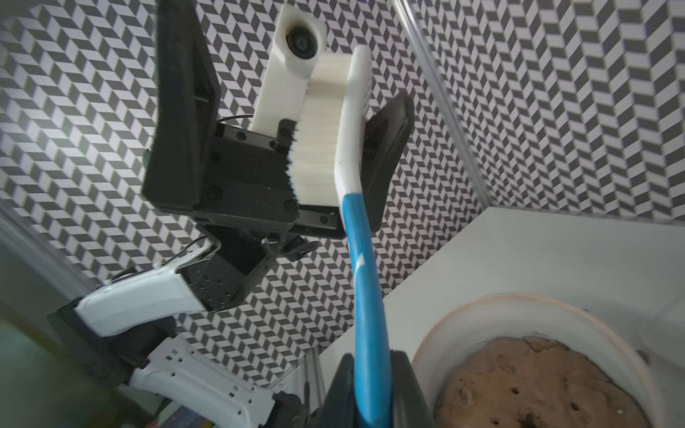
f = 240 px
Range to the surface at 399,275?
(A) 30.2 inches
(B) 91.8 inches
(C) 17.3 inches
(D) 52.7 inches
(A)
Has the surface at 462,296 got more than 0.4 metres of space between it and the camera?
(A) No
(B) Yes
(B)
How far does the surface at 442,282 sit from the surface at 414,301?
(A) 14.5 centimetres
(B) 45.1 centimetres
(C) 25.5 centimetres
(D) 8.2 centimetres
(D)
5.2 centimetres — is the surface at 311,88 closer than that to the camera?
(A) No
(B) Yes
(A)
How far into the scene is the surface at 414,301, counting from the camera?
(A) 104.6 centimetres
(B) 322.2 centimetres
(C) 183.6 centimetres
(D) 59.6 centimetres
(D)
